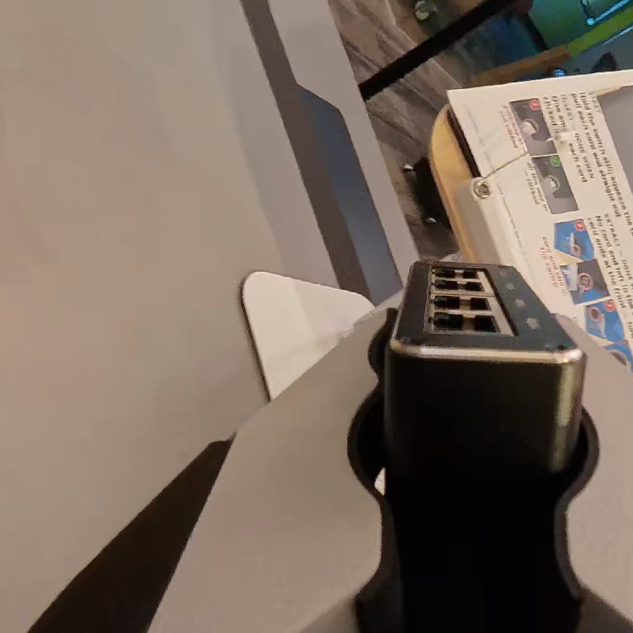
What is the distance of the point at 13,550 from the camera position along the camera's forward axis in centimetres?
27.3

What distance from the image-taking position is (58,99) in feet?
1.312

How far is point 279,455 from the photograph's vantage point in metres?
0.093

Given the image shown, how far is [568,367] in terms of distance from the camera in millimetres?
75

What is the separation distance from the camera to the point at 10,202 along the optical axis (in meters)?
0.346

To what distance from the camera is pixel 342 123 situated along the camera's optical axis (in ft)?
2.245

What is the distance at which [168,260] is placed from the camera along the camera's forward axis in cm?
40.7

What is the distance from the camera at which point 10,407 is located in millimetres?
300

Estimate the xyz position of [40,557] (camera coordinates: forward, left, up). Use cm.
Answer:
(27.8, 10.8, -10.2)

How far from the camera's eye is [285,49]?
64.5cm
